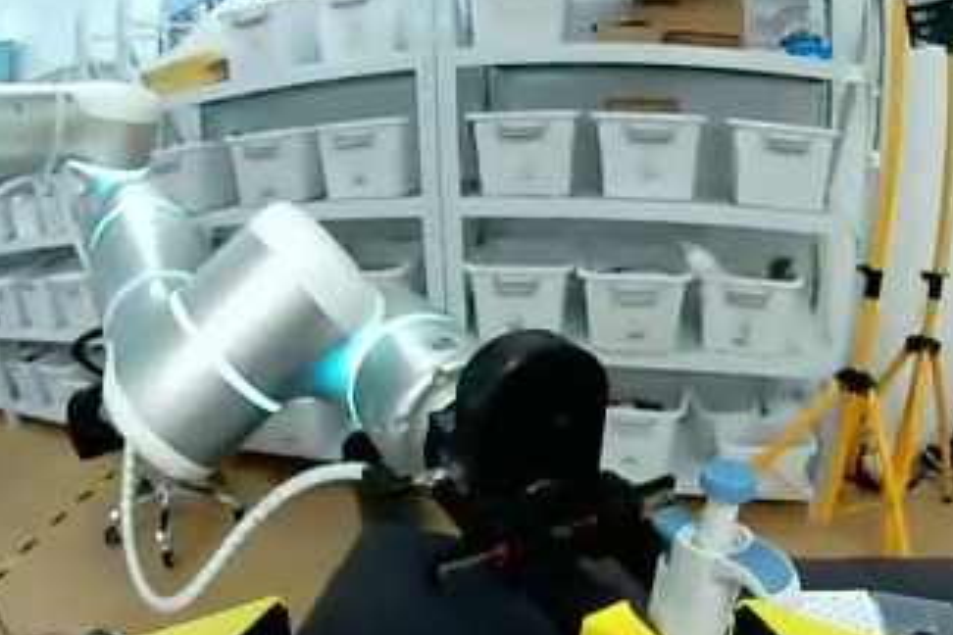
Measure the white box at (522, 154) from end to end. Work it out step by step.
True size ≈ 24.8 cm
Opposite edges: (477, 154), (572, 154)
Size in the image = 572 − 477 = 95 px
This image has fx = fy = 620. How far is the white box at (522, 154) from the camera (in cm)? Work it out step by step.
Depth = focal length × true size / size in the image = 620 × 24.8 / 95 = 161.9 cm
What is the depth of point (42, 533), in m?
1.739
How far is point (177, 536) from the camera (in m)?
1.792
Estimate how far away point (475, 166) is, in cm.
168.5
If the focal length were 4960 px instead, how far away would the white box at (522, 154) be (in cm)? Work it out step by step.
Depth = focal length × true size / size in the image = 4960 × 24.8 / 95 = 1294.8 cm
